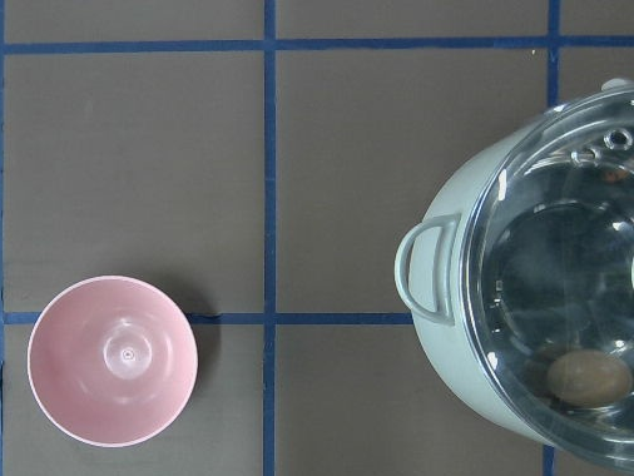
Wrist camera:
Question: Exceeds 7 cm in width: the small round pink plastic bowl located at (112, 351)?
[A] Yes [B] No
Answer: [A] Yes

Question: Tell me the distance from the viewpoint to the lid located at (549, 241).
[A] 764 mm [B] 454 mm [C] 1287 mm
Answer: [B] 454 mm

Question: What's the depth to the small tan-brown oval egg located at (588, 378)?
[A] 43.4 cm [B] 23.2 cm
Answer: [A] 43.4 cm

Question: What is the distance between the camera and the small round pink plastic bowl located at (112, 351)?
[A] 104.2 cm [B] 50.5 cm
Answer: [B] 50.5 cm

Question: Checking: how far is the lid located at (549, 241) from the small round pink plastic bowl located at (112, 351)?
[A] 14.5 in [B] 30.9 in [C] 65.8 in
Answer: [A] 14.5 in

